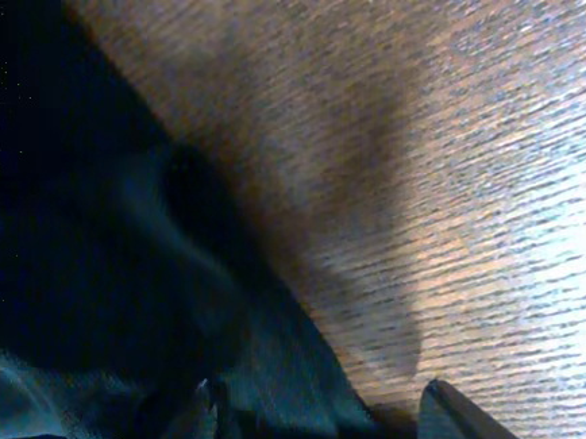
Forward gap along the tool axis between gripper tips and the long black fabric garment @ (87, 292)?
16 millimeters

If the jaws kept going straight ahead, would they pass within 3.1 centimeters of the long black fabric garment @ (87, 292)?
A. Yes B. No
B

